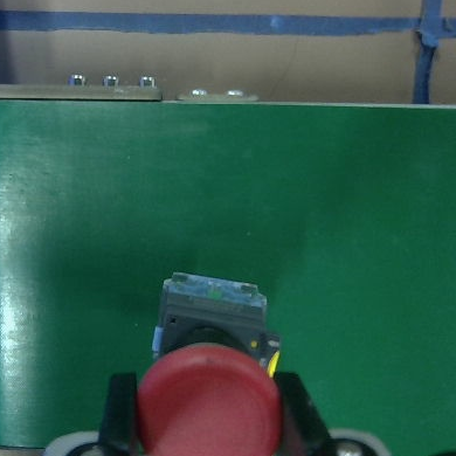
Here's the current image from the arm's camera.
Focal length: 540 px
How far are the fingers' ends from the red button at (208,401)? roughly 0.9 in
